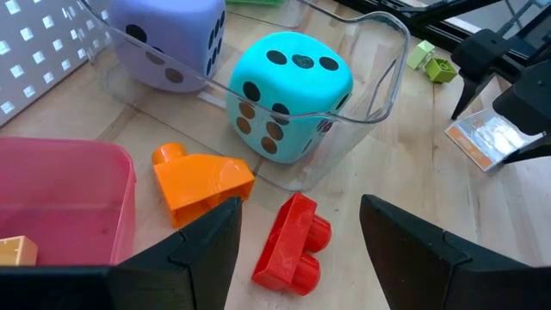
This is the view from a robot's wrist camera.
The horizontal direction the red brick @ [293, 245] must move in the image to reach the orange-printed playing-card box @ [486, 138] is right.
The horizontal direction the orange brick @ [200, 182] must move in the image to reach the red brick @ [293, 245] is right.
Pushing the orange-printed playing-card box @ [486, 138] to the orange brick @ [200, 182] moves it, in depth from the camera, closer
Along the camera's depth axis, the orange-printed playing-card box @ [486, 138] relative to the red brick @ [293, 245] is farther.
